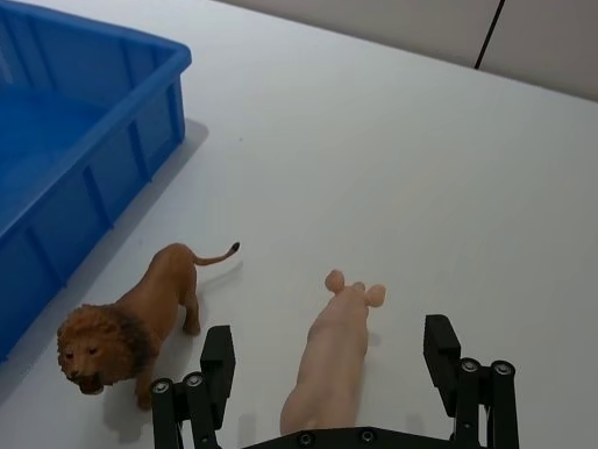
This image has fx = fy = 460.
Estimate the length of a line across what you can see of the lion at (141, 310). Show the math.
True size ≈ 8.1 cm
Edge pixels: (87, 394), (184, 245)
Size in pixels = √((184 − 87)² + (394 − 245)²) = 178 px
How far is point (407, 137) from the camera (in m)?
0.396
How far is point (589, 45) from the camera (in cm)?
44.9
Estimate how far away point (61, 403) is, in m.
0.219
